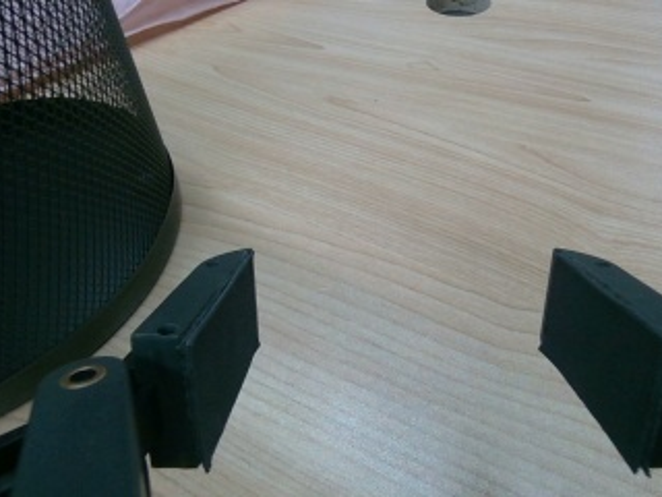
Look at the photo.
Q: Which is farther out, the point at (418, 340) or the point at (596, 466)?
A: the point at (418, 340)
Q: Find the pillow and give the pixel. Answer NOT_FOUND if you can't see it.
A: NOT_FOUND
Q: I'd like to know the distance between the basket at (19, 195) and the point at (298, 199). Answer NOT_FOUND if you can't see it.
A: ~0.112 m
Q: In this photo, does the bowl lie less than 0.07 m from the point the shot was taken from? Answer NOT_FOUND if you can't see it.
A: NOT_FOUND
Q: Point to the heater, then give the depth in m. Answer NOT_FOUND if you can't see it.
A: NOT_FOUND
